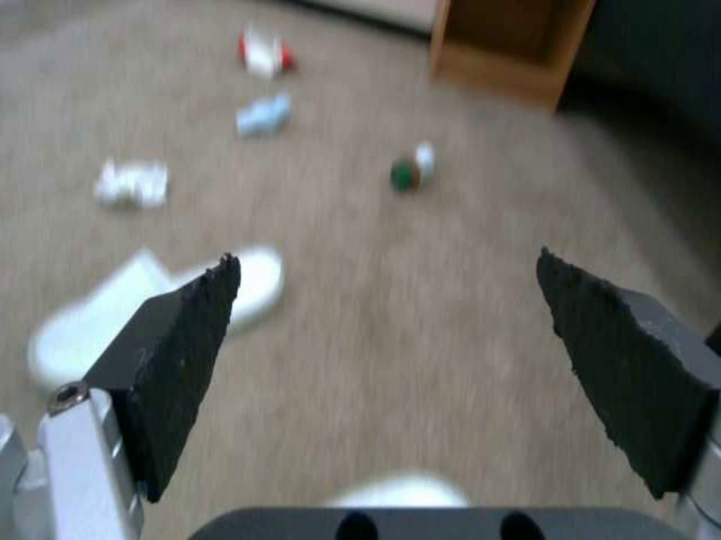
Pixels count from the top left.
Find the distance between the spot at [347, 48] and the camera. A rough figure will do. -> 47 in
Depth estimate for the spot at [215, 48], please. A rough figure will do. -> 40 in
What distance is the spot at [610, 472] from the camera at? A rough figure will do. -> 16 in
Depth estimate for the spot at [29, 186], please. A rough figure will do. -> 22 in
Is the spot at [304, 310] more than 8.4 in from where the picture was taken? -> yep
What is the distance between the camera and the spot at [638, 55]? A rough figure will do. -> 33 in
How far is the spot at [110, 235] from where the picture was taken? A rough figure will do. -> 20 in
